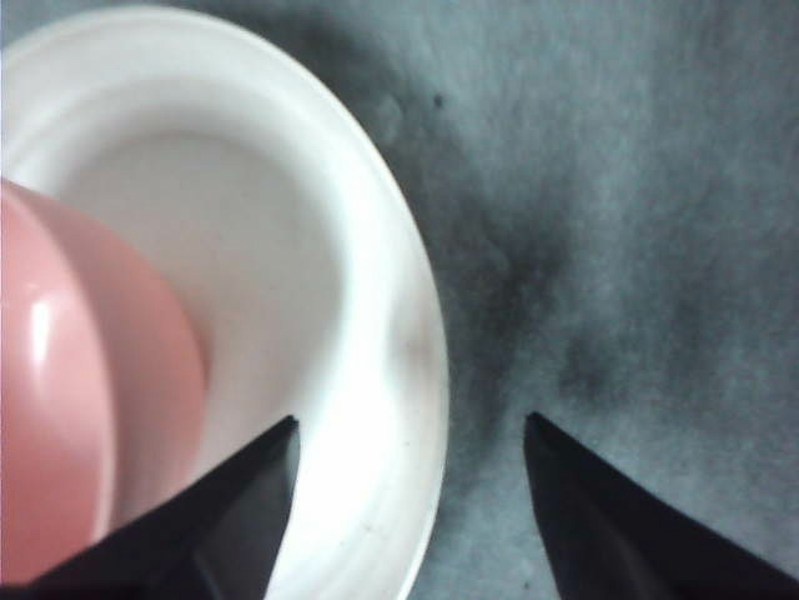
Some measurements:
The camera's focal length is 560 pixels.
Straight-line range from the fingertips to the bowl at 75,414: 126 mm.
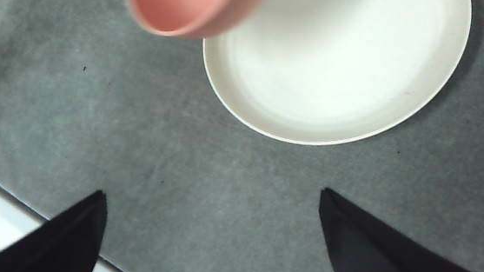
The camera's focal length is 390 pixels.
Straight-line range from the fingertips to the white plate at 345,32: 244 mm.
